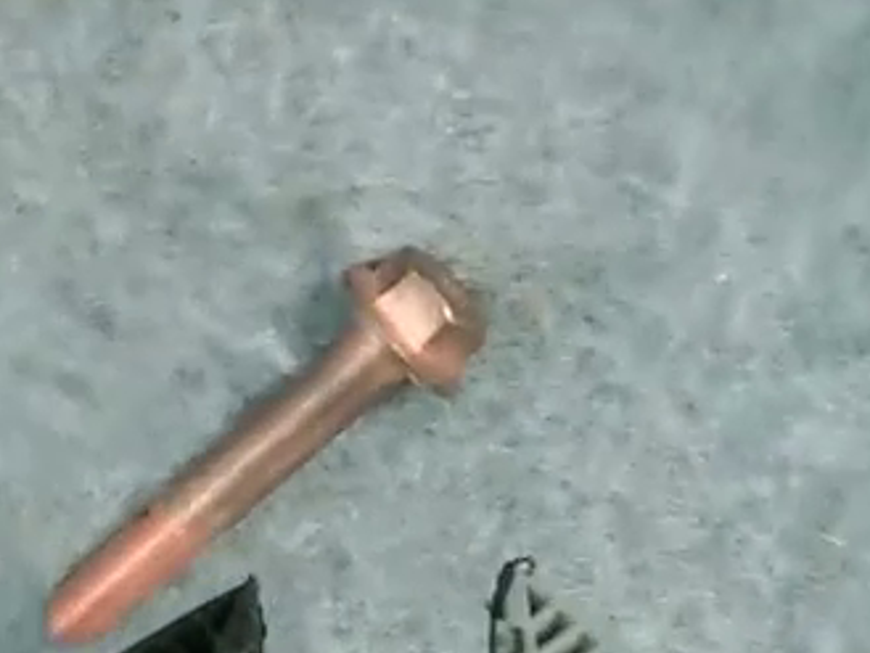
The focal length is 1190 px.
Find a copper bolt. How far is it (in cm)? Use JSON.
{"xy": [268, 445], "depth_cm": 16.3}
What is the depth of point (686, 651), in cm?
18.2
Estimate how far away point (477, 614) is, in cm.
17.9
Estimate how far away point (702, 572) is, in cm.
17.6
